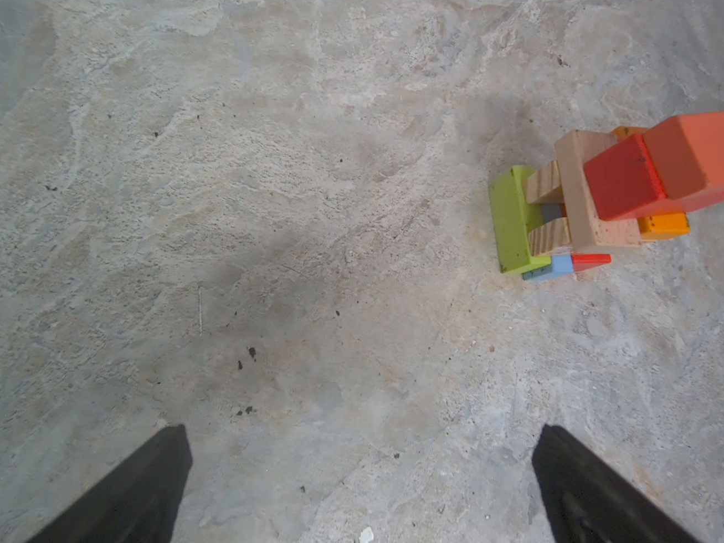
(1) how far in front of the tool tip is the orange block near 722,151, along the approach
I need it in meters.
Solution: 0.083
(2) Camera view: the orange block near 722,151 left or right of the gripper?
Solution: right
